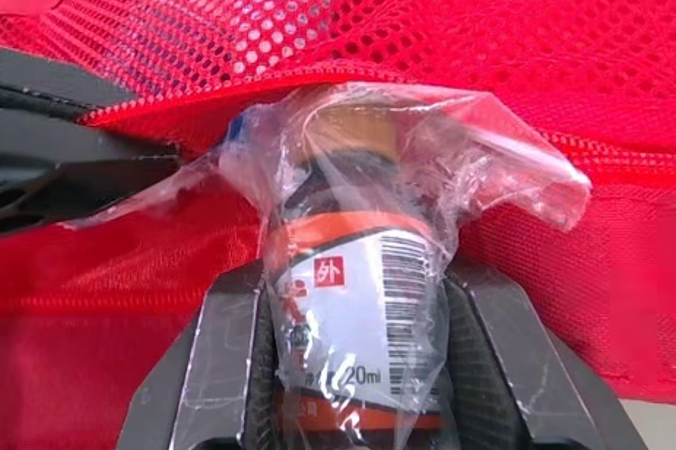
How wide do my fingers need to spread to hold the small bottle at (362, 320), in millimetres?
21 millimetres.
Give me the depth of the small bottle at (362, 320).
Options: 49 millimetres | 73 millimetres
73 millimetres
